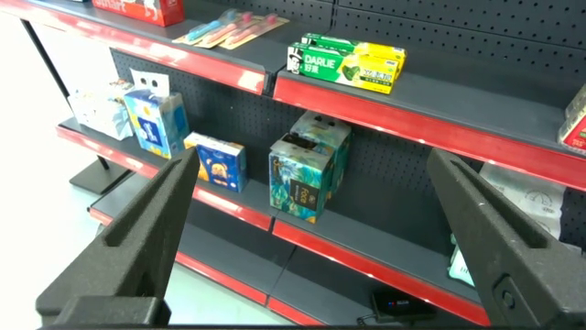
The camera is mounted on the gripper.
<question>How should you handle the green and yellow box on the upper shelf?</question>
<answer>Grip it gently across its narrow sides so the thin packaging isn't crushed.</answer>
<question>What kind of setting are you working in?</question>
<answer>You are in front of a store-style display rack with dark shelves and red front edges.</answer>
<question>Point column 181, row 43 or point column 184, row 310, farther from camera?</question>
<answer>Point column 184, row 310</answer>
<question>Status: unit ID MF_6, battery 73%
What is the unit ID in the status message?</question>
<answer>MF_6</answer>
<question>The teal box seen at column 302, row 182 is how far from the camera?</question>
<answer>69.4 cm</answer>
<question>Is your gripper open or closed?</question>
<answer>It is open, with its two fingers spread wide apart.</answer>
